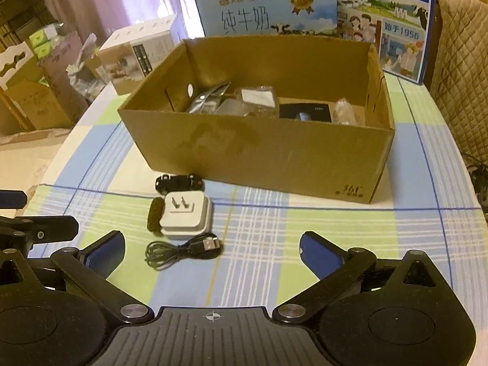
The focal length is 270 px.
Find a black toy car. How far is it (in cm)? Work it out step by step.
Location: (166, 184)
Edge pixels: (155, 186), (202, 179)
Size in pixels = √((202 - 155)² + (186 - 179)²) = 48 px
True size ≈ 6.7 cm
Depth = focal length × true size / size in pixels = 270 × 6.7 / 48 = 37.7 cm
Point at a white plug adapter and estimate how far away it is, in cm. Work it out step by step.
Location: (186, 218)
Edge pixels: (162, 215), (211, 215)
Size in pixels = 211 - 162 = 49 px
True size ≈ 6.2 cm
Depth = focal length × true size / size in pixels = 270 × 6.2 / 49 = 34.2 cm
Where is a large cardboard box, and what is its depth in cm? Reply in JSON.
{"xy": [138, 47], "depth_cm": 51.7}
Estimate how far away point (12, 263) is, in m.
0.067
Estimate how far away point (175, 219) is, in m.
0.327
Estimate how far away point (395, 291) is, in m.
0.055
